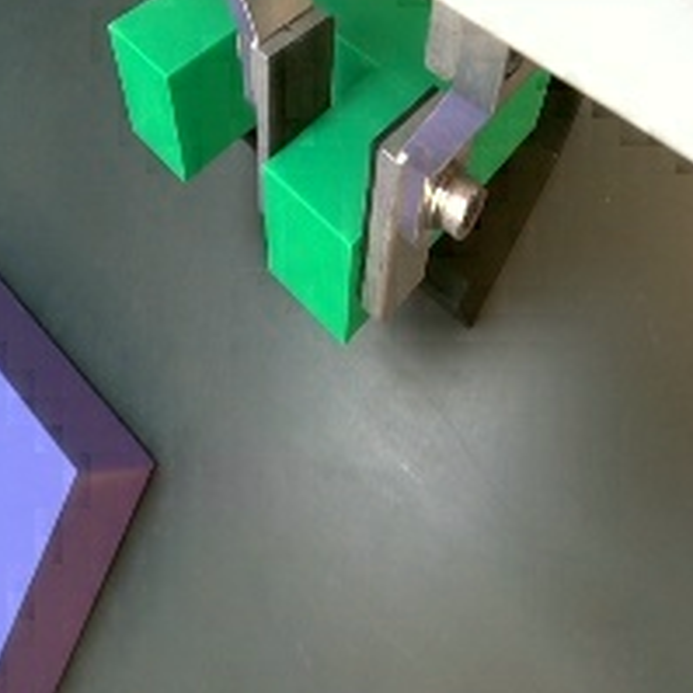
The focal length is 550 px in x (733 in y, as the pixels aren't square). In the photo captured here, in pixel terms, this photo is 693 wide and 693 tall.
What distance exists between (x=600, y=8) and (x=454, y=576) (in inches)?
6.99

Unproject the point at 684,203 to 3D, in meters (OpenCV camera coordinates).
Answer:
(0.119, -0.038, 0.201)

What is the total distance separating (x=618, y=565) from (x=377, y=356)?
10.4 centimetres

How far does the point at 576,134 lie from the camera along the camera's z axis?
213mm

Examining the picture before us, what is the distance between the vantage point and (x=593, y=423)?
0.670 ft

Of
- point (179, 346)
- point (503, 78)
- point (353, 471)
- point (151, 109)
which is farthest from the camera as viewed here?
point (179, 346)

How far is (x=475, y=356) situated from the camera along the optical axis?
0.218 metres

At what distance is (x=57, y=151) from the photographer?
0.951ft

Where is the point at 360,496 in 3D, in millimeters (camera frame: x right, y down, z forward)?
(5, 46, 227)

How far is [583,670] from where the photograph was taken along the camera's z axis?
0.199 m

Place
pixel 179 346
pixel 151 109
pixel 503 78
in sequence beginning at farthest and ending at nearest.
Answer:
pixel 179 346 → pixel 151 109 → pixel 503 78

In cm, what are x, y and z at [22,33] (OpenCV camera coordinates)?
(-19.1, -13.9, 30.5)

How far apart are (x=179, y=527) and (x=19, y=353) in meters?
0.097

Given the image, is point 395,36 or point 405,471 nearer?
point 395,36

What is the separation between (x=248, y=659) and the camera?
23.6 cm

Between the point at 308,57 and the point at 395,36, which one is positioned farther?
the point at 395,36

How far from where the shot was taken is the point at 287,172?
148 mm

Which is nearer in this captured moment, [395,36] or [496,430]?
[395,36]

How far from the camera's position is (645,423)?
199 mm

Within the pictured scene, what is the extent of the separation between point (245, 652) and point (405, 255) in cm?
16.6

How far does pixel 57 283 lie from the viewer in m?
0.283

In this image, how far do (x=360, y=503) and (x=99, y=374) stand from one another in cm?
14.4

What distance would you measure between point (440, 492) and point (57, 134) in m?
0.249
